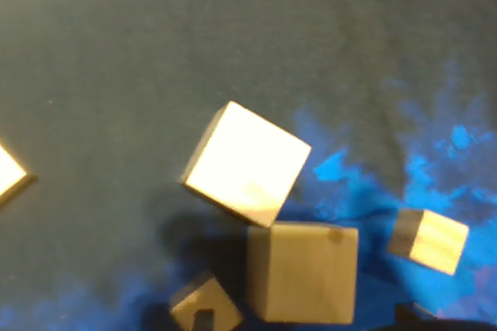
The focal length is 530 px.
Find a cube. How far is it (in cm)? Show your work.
Pixel: (427, 241)
Endpoints: (419, 262), (437, 214)
Size in pixels = sqrt((437 - 419)**2 + (262 - 214)**2) = 51 px
Physical size ~ 3.0 cm
Depth = focal length * physical size / size in pixels = 530 * 3.0 / 51 = 31.2 cm
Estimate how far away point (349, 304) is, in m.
0.286
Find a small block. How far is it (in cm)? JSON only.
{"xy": [201, 296], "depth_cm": 29.3}
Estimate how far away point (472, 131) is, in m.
0.350
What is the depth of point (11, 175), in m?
0.277
